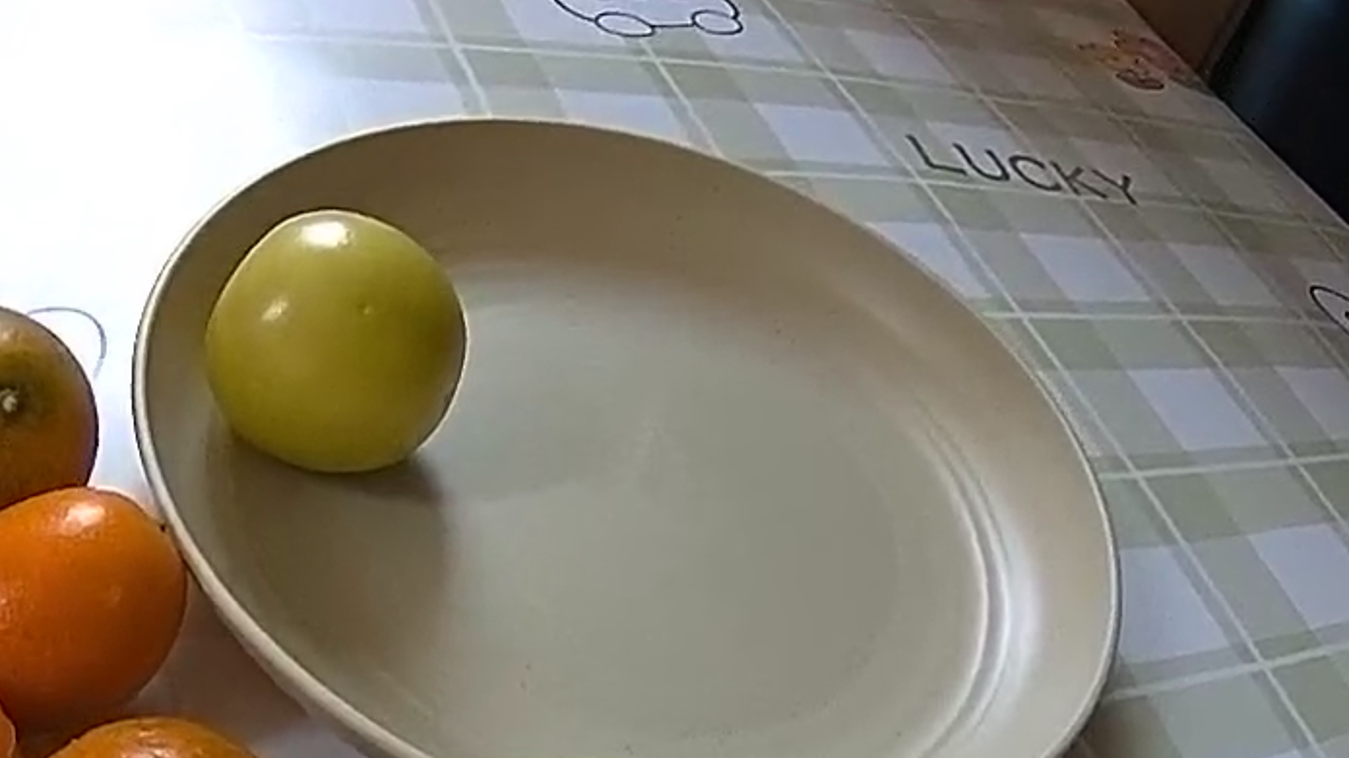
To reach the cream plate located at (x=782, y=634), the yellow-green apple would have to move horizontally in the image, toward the right.
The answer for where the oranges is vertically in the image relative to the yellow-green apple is down.
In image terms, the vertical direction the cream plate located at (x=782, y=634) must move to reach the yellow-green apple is up.
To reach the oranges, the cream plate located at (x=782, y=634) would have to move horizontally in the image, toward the left.
